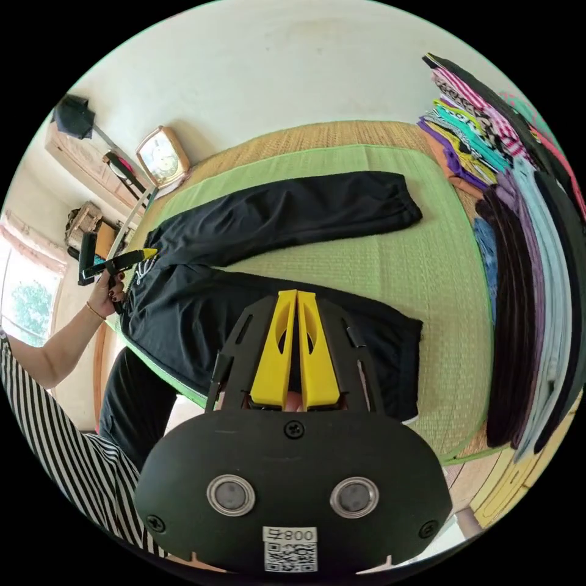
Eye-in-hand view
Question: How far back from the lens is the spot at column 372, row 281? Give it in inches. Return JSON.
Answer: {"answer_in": 10.5}

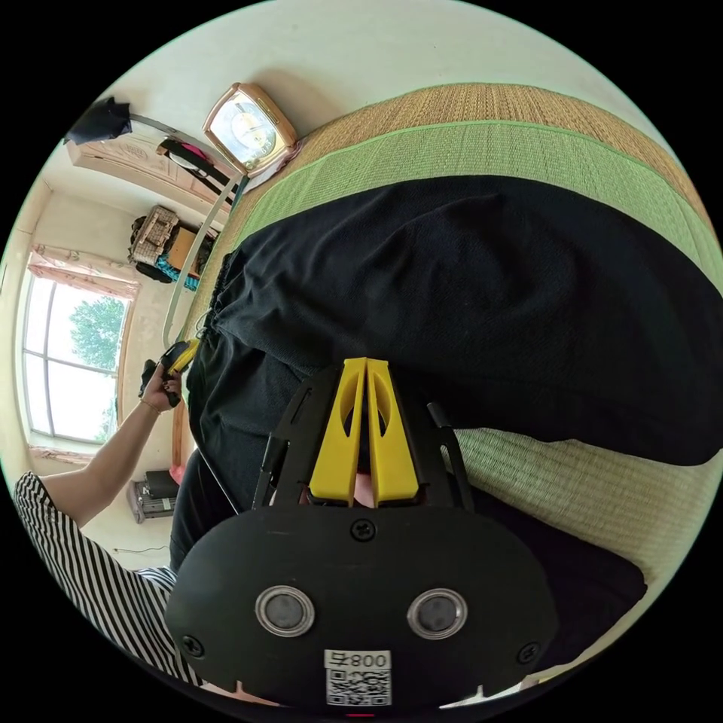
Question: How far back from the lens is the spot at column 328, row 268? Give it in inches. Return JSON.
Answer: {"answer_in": 9.2}

